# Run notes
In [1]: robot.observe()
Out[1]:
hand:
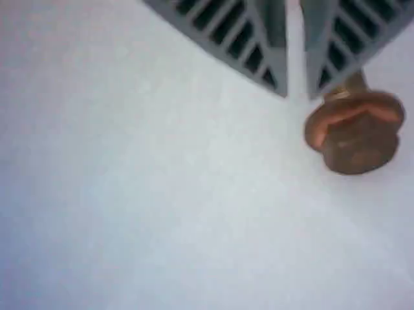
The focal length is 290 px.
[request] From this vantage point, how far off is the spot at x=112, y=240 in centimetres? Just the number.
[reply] 16.3
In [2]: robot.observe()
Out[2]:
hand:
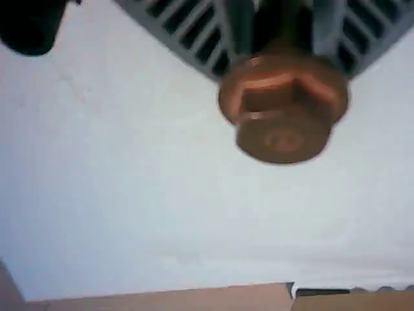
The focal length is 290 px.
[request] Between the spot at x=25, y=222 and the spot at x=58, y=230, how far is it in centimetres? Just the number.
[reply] 2.6
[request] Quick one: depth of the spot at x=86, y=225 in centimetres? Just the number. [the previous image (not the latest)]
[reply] 15.8
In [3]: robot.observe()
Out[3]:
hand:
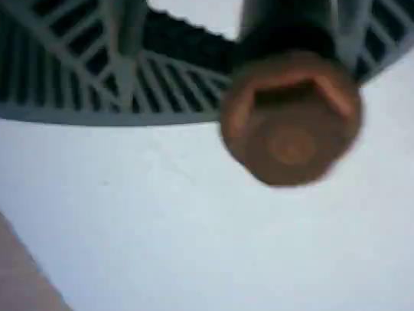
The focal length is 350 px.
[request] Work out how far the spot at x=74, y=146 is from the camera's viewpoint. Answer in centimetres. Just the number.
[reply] 23.9
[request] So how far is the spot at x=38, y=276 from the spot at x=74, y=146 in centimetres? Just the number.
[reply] 8.5
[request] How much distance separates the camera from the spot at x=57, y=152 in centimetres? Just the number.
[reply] 23.3
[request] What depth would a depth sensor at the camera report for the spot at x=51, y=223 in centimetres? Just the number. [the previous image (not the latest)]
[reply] 25.1
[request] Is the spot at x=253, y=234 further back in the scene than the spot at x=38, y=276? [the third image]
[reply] yes
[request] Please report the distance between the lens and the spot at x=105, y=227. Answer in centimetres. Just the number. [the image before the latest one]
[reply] 26.3
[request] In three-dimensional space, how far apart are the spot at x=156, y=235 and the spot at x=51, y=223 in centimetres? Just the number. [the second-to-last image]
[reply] 9.0
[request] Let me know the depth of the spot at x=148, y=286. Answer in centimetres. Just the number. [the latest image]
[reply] 21.4
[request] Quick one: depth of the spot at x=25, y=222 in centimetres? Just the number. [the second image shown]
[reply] 24.5
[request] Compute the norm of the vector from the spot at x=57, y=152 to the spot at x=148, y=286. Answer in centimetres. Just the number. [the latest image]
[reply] 10.5
